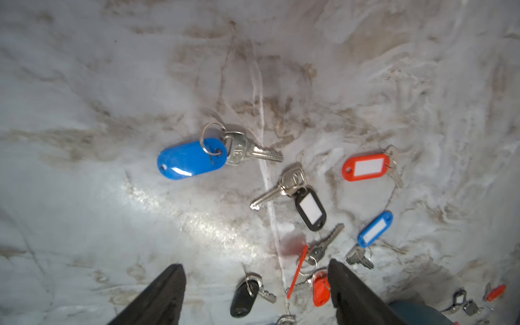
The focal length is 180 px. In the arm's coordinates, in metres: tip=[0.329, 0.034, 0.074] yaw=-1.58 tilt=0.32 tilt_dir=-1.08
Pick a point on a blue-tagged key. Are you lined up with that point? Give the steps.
Blue-tagged key: at (191, 159)
Where the gripper would land: (236, 208)
Offset right in the picture ≈ -0.030 m
Offset up in the picture ≈ 0.045 m
Picture right, in the arm's axes = (cos(yaw), sin(yaw)) = (cos(-1.58), sin(-1.58)) = (-0.009, -1.000)
Picture up, in the arm's axes = (-sin(yaw), cos(yaw)) = (1.000, -0.009)
Move = offset right × picture right + offset up × picture up = -0.030 × (-0.009, -1.000) + 0.045 × (1.000, -0.009) = (0.045, 0.030) m
Target = tip + move = (0.329, 0.034) + (0.045, 0.030) = (0.374, 0.064) m
Distance to move = √(0.045² + 0.030²) = 0.054 m
Lined up (within 0.02 m)? 0.054 ≥ 0.02, so no
